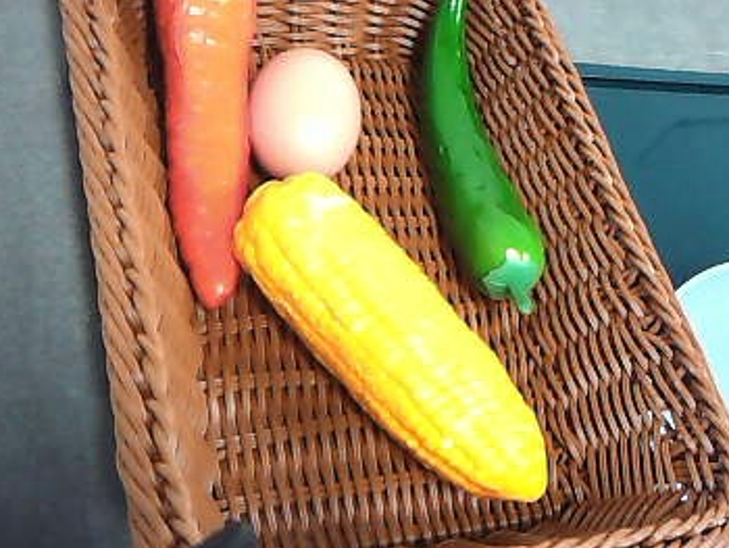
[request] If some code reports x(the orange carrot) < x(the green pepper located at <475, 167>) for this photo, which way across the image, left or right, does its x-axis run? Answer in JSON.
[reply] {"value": "right"}
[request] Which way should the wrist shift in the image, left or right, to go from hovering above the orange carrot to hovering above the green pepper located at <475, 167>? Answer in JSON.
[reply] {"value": "right"}
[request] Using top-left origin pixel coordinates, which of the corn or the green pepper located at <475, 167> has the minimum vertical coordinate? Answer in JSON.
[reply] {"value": "the green pepper"}
